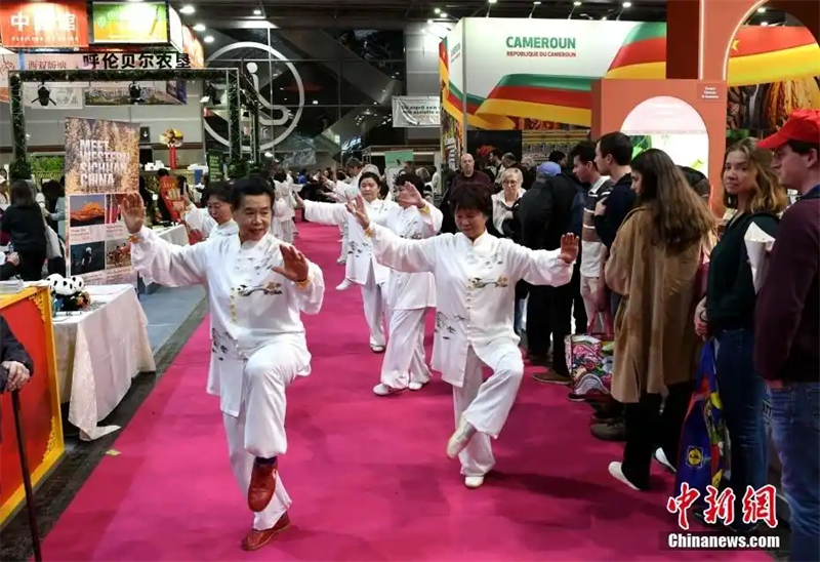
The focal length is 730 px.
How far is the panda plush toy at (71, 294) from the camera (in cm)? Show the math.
Edge pixels: (47, 277), (89, 304)
Physical size ≈ 30.3 cm
Size in the image = √((89 - 47)² + (304 - 277)²) = 50 px
Distance = focal length · physical size / size in the image = 730 · 30.3 / 50 = 442.4 cm
